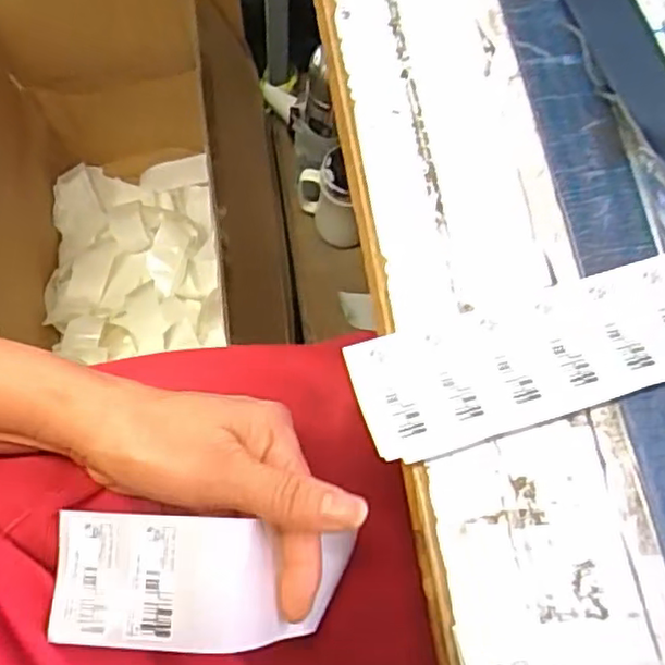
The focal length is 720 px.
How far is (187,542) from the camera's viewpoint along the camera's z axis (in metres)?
0.276

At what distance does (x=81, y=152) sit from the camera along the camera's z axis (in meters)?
1.138

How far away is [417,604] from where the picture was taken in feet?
1.278

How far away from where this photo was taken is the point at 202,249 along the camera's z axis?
1123 mm

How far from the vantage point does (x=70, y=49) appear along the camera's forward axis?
3.150 ft

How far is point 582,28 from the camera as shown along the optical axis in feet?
1.299

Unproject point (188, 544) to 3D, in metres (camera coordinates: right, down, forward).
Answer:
(-0.057, 0.084, 0.276)

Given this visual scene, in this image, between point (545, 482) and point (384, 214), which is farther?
point (384, 214)

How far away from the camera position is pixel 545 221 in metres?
0.358

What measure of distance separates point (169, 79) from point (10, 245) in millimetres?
363

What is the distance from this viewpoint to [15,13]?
0.885 metres

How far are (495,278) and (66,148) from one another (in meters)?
0.945

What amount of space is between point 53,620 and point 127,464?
2.66 inches

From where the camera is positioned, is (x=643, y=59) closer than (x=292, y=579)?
No

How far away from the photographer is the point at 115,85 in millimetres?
1032

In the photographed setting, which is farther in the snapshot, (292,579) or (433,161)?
(433,161)

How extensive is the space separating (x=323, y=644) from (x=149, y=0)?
2.669ft

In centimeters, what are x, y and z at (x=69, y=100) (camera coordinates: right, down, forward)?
(-38.3, -33.5, 103.5)

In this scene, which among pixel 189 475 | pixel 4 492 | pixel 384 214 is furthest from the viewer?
pixel 384 214

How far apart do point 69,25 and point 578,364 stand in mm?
852

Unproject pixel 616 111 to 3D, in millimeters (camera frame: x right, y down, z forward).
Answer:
(138, -108, 380)

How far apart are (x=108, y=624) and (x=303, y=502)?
90 mm

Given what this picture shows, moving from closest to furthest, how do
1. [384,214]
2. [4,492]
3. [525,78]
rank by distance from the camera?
[4,492], [384,214], [525,78]
